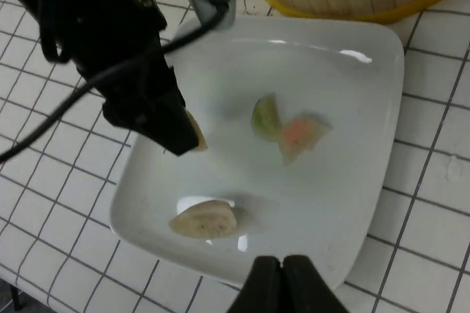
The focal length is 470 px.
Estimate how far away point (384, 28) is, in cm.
38.8
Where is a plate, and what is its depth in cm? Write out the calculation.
Position in the image: (320, 61)
Opposite edges: (218, 280), (305, 19)
Size in the image = sqrt((305 - 218)^2 + (280 - 19)^2) = 275 px
Physical size ≈ 24.0 cm
Depth = focal length * physical size / size in the image = 470 * 24.0 / 275 = 41.0 cm
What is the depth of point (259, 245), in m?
0.389
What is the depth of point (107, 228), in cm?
45.5
